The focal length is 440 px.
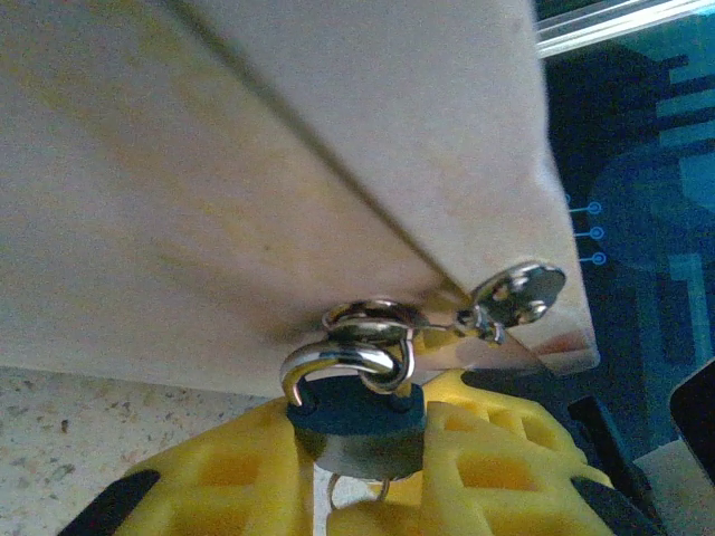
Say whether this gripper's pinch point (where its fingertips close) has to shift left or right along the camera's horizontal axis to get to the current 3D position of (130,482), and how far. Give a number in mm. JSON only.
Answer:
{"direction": "left", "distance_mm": 33}

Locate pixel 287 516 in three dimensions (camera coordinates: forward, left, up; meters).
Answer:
(0.056, 0.009, -0.032)

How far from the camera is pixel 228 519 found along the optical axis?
0.057 m

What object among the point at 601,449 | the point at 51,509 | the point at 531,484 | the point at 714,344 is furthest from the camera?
the point at 714,344

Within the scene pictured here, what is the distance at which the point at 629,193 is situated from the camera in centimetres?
59.8

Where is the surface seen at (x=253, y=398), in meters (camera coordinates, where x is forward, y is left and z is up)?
(0.178, 0.043, -0.054)

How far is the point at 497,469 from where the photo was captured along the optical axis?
65 millimetres

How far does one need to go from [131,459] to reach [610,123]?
0.706 m

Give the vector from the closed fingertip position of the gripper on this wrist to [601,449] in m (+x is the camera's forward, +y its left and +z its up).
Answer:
(0.041, -0.075, -0.023)

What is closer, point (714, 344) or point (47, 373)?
point (47, 373)

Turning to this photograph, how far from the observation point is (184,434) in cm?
15.1

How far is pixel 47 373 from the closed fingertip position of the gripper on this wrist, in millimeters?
87

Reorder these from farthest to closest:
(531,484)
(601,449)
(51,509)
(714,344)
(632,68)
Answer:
(632,68) > (714,344) > (601,449) > (51,509) > (531,484)

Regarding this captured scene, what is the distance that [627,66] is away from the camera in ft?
2.032

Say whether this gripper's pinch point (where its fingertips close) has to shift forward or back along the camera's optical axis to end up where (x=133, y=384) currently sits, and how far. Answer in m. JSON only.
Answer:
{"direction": "forward", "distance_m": 0.043}

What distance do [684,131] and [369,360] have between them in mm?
697

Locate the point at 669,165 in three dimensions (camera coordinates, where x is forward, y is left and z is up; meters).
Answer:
(0.579, -0.421, 0.137)

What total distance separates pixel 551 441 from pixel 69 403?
0.438 feet

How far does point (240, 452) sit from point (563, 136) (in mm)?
707

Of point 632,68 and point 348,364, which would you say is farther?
point 632,68

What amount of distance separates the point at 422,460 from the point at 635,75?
73.3cm

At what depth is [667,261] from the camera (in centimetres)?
56.6

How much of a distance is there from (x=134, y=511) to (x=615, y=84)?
29.87 inches

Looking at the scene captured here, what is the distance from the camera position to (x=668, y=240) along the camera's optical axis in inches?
22.40

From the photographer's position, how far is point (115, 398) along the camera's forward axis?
0.429ft

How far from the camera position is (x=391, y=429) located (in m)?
0.076
